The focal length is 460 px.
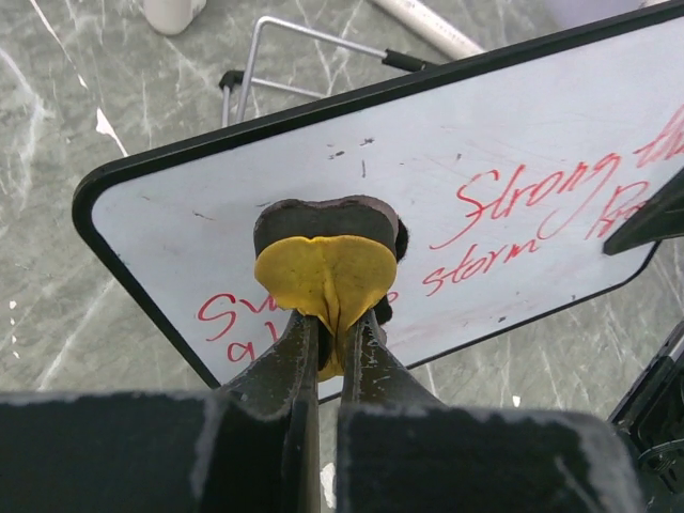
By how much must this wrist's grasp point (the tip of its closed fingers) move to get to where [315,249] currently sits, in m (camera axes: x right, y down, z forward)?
(-0.007, -0.020, -0.034)

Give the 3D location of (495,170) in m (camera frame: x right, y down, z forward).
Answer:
(0.068, -0.038, 0.201)

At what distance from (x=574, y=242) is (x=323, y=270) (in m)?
0.205

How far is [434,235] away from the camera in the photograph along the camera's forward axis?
0.220 m

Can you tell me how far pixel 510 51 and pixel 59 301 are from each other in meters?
0.281

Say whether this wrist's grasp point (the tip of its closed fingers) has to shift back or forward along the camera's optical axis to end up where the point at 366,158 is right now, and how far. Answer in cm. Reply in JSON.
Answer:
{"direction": "forward", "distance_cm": 2.9}

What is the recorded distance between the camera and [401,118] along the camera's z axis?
0.558ft

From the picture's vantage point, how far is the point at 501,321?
309mm

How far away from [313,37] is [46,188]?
270 millimetres

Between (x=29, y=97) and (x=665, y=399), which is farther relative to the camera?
(x=665, y=399)

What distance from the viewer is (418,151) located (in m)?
0.182

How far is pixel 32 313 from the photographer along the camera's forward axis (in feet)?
0.911

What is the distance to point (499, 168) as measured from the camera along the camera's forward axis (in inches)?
7.91

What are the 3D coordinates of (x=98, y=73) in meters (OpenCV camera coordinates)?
(-0.179, -0.135, 0.346)

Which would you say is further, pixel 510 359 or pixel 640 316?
pixel 640 316

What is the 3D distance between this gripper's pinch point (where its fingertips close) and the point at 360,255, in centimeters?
3.8

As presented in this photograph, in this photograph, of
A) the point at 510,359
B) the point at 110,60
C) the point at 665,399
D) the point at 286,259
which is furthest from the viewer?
the point at 665,399

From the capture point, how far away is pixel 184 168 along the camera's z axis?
0.522 feet

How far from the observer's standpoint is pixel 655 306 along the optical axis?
49.8cm

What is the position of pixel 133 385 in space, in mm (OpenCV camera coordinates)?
(-126, 78, 284)

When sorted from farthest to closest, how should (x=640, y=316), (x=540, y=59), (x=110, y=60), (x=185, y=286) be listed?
(x=640, y=316) → (x=110, y=60) → (x=185, y=286) → (x=540, y=59)

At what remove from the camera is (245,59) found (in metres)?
0.403

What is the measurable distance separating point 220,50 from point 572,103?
12.12 inches

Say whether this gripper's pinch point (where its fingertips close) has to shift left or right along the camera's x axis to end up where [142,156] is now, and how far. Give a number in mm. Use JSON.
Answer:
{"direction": "left", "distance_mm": 66}

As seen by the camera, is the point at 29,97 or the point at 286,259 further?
the point at 29,97

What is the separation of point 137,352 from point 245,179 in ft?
0.580

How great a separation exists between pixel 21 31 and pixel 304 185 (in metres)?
0.296
